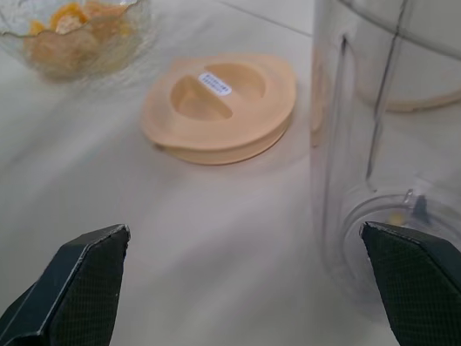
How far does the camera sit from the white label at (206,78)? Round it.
approx. 30 centimeters

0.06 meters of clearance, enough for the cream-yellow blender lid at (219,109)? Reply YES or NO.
NO

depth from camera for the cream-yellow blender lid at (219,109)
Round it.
approx. 29 centimeters

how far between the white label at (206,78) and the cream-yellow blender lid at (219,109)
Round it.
approx. 3 centimeters

